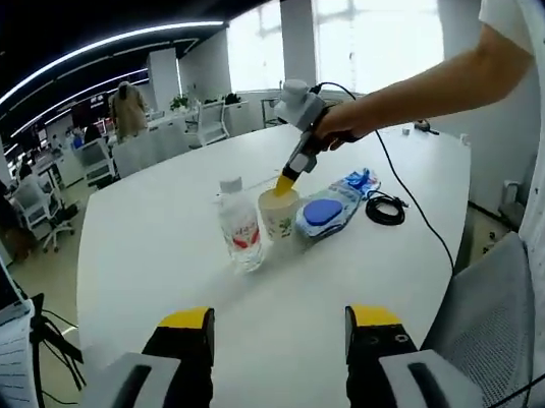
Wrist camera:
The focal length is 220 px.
The distance from the camera to the spot at pixel 165,66 is 442.9 centimetres.
In camera coordinates, the spot at pixel 314,289 has a depth of 32.9 centimetres.
Looking at the spot at pixel 127,105 and the spot at pixel 273,277, what sits nearer the lens is the spot at pixel 273,277.
Measured from the camera, the spot at pixel 443,253 is 34.5 centimetres away.
